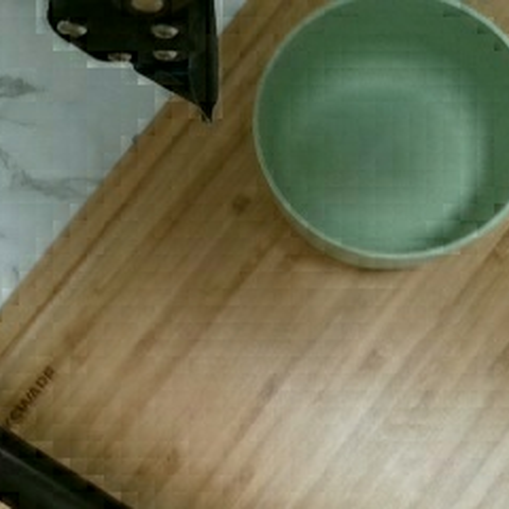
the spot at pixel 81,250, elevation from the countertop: 1.8 cm
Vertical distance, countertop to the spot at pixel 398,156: 2.0 cm
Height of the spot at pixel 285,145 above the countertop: 2.8 cm
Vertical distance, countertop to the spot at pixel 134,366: 1.6 cm
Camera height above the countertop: 32.3 cm
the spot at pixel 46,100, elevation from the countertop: 0.0 cm
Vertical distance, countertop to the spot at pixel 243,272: 1.6 cm
